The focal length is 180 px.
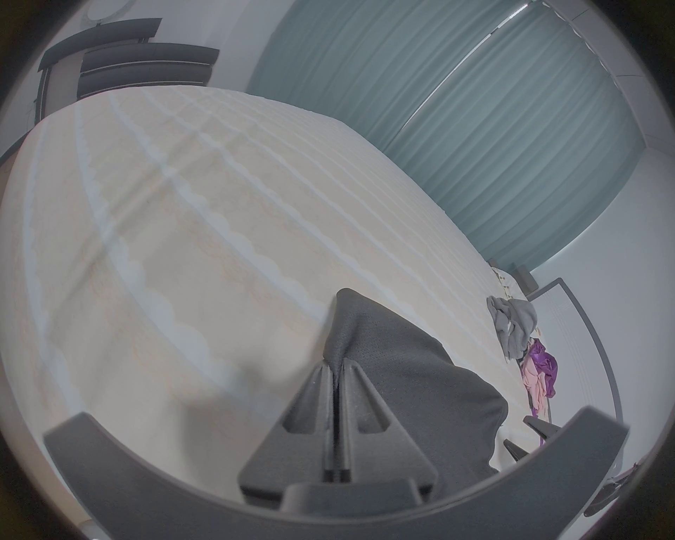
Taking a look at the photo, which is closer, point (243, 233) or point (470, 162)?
point (243, 233)

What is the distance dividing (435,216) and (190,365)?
82.8 cm

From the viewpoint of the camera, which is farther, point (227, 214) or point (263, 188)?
point (263, 188)

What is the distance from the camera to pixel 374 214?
307mm

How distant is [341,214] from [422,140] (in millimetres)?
1392

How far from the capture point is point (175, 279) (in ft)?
0.30

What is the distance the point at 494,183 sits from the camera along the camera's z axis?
3.374ft

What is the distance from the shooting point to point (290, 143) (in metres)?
0.30

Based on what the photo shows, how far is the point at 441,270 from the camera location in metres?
0.35

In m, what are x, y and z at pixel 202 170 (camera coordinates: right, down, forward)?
(-0.140, -0.104, 0.149)

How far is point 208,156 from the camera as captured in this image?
0.536 feet

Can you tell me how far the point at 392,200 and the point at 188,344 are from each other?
0.46 meters

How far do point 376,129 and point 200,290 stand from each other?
160.4cm

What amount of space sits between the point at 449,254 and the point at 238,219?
530 mm

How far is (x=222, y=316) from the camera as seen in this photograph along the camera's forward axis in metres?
0.10

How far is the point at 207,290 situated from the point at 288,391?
0.08 metres

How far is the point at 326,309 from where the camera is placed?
147mm

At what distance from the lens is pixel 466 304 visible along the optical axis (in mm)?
343

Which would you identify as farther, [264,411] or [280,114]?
[280,114]

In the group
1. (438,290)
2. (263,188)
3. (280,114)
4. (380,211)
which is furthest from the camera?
(280,114)

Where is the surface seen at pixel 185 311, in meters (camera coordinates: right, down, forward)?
(-0.090, 0.024, 0.088)

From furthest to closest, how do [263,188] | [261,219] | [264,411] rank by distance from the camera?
[263,188]
[261,219]
[264,411]

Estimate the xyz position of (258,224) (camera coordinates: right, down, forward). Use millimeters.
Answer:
(-72, -42, 156)
